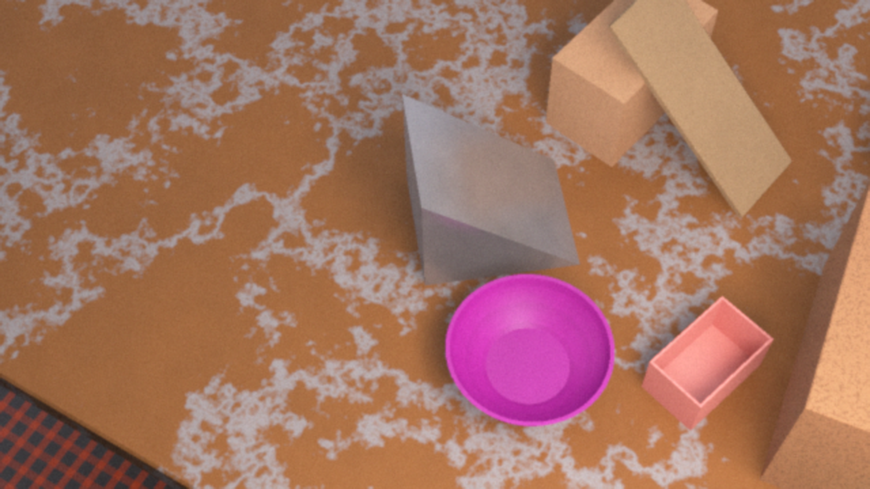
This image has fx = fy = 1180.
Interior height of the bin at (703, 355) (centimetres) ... 3.6
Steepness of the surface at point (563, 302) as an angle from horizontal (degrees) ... 51
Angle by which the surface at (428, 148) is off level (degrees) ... 42
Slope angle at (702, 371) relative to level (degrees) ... 0
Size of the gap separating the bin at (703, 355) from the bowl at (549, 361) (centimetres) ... 2.2
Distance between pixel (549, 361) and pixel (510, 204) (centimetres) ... 11.1
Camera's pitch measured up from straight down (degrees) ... 31
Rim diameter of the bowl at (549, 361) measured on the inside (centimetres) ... 10.3
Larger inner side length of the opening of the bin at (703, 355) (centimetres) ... 6.7
